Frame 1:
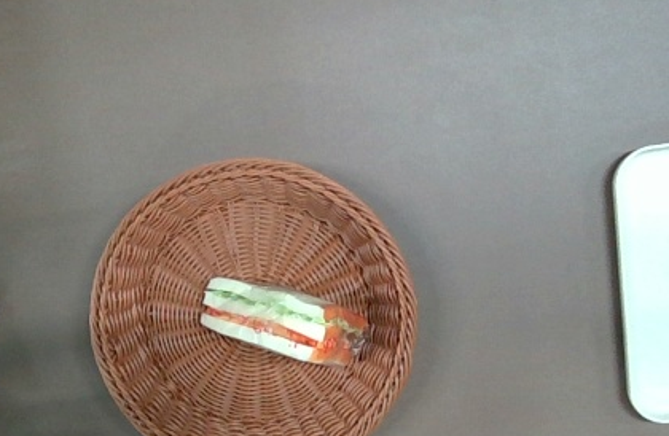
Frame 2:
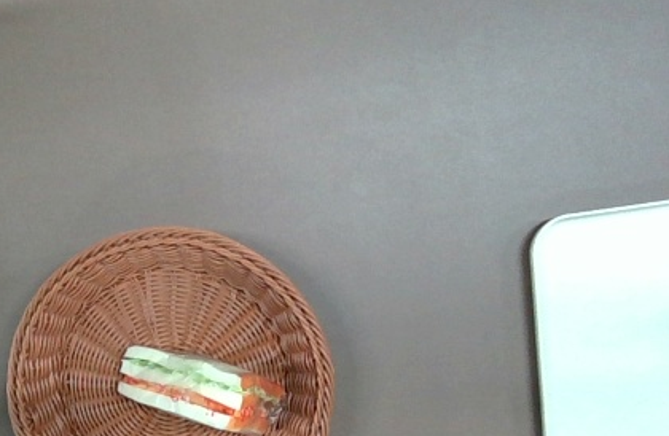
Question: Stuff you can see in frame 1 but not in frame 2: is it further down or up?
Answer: down

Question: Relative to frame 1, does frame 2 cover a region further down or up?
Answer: up

